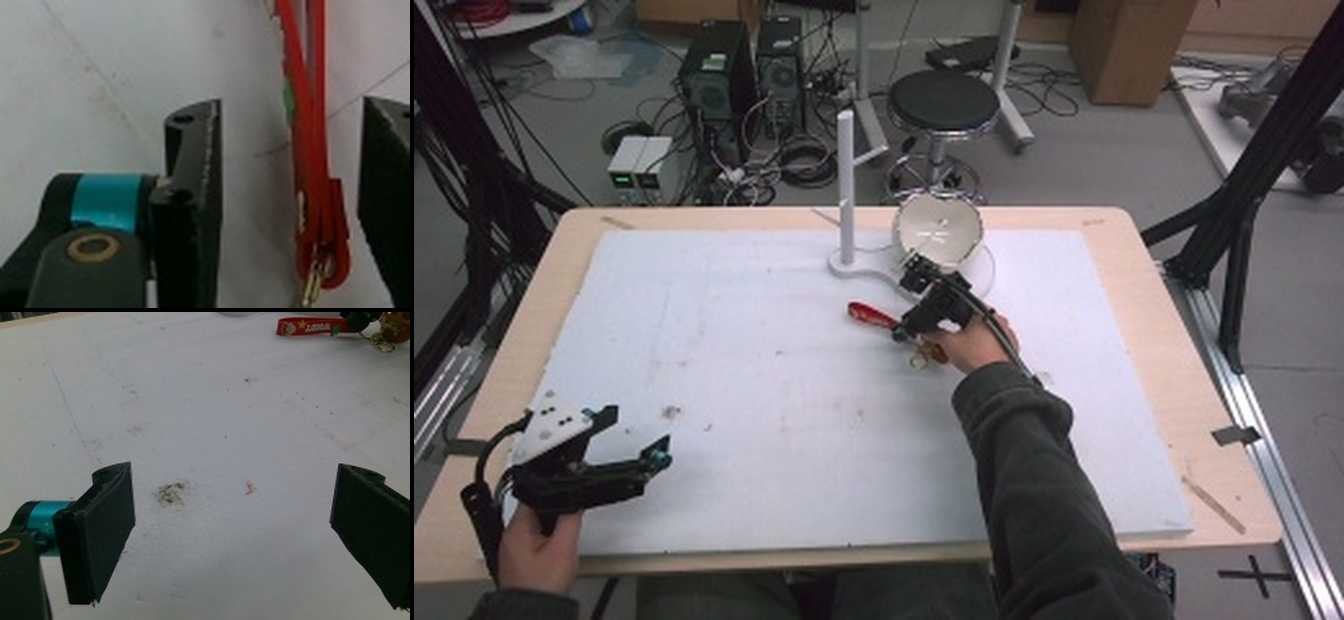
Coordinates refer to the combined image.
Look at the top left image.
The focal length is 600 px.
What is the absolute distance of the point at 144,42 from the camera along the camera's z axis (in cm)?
12.8

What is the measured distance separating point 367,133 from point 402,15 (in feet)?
0.134

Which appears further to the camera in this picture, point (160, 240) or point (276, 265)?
point (276, 265)

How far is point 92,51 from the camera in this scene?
0.129m

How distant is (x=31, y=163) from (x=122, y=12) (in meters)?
0.037

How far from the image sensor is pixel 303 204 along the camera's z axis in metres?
0.097

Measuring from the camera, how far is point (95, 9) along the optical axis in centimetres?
13.0

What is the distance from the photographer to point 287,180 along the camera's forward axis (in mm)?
121

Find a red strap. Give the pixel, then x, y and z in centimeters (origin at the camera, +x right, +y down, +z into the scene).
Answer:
(295, 7), at (1.9, -3.1, 12.5)

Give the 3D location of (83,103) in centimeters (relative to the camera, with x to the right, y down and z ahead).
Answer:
(-2.5, -1.1, 12.7)

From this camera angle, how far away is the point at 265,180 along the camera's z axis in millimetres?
121

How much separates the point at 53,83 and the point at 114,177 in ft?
0.172

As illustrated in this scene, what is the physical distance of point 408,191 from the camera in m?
0.078

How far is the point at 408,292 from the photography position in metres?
0.080

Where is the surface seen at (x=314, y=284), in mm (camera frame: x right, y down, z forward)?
(21, 24, 113)

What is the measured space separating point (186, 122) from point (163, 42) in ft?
0.133

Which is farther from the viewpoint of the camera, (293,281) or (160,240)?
(293,281)
